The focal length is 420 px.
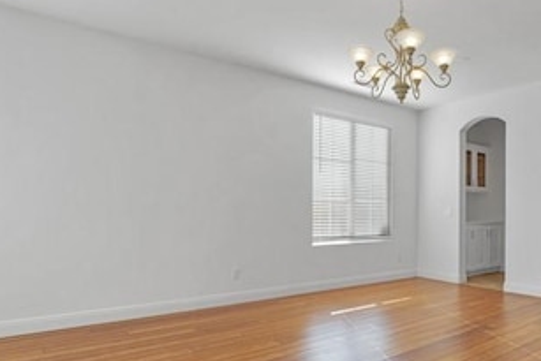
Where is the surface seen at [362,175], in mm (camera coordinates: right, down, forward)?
(1453, -60, 6204)

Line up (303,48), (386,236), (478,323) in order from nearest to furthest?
(478,323) < (303,48) < (386,236)

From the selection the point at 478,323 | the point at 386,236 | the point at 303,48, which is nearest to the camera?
the point at 478,323

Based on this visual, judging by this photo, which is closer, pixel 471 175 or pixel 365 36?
pixel 365 36

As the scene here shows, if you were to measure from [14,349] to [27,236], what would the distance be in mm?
957

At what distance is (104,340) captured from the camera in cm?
368

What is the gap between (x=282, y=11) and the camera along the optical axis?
3.69 m

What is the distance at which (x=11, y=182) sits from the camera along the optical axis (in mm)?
4013

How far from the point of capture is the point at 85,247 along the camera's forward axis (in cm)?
427

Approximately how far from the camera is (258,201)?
17.0 feet

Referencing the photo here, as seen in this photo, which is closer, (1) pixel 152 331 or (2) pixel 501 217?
(1) pixel 152 331

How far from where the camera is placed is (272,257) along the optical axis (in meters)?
5.25

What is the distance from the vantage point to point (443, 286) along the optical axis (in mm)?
5616

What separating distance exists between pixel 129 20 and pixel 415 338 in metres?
3.79

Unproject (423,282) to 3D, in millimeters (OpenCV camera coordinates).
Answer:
(2383, 1574, 5942)

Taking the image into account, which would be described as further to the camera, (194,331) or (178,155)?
(178,155)

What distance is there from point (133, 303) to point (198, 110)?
2157 millimetres

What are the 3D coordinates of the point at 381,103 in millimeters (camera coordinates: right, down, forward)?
(1748, -1154, 6234)

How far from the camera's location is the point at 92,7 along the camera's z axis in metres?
3.99

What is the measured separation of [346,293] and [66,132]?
3.61 meters

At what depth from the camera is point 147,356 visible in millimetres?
3243

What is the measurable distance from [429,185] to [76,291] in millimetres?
4994

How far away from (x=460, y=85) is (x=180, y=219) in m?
3.90
